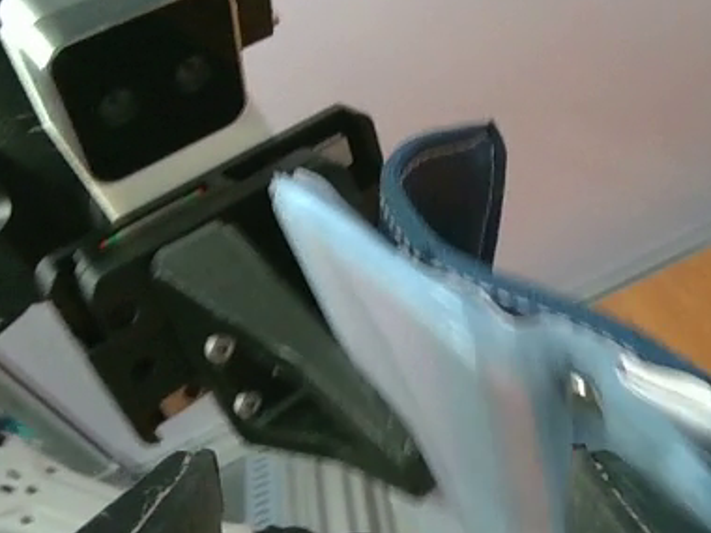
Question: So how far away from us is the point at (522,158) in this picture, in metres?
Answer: 0.711 metres

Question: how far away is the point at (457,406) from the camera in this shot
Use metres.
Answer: 0.107 metres

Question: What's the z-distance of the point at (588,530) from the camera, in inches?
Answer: 3.6 inches

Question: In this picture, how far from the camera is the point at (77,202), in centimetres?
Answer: 27.9 centimetres

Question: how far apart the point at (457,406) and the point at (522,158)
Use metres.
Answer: 0.636 metres

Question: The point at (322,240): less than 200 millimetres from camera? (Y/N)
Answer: Y

